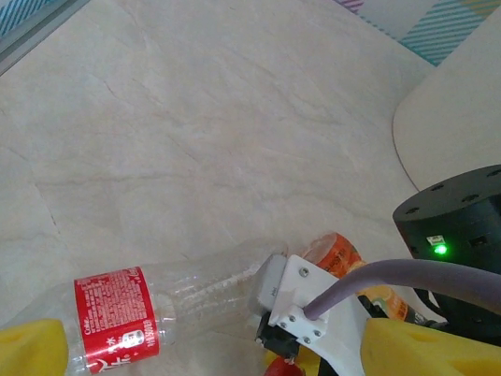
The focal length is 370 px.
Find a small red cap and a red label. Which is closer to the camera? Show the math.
Small red cap: at (282, 373), depth ~ 25.9 cm
Red label: at (116, 314), depth ~ 22.8 cm
Comparison: 22.8 < 25.9
Closer to the camera: red label
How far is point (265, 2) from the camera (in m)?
0.51
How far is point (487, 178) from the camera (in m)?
0.16
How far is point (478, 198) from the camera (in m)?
0.15
